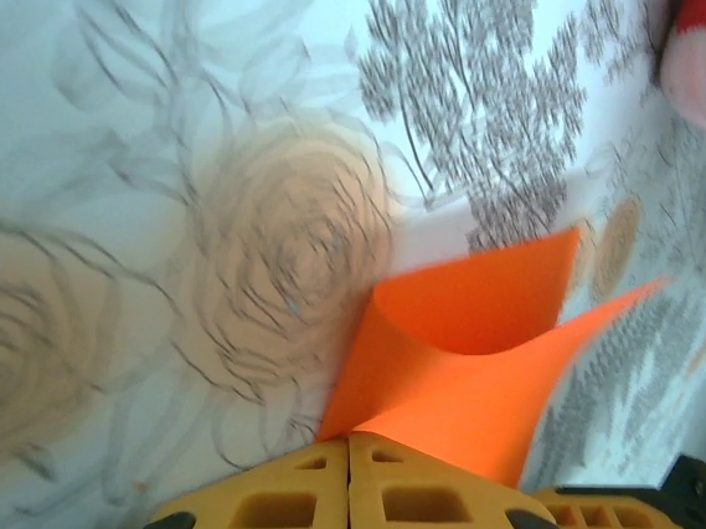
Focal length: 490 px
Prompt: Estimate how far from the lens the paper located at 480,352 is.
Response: The camera is 12.4 centimetres from the paper located at 480,352.

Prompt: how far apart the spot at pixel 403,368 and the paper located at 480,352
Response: Roughly 3.3 centimetres in a straight line.

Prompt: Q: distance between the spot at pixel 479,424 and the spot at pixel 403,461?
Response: Just about 6.7 centimetres.

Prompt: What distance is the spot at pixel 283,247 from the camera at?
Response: Roughly 6.9 centimetres from the viewpoint.

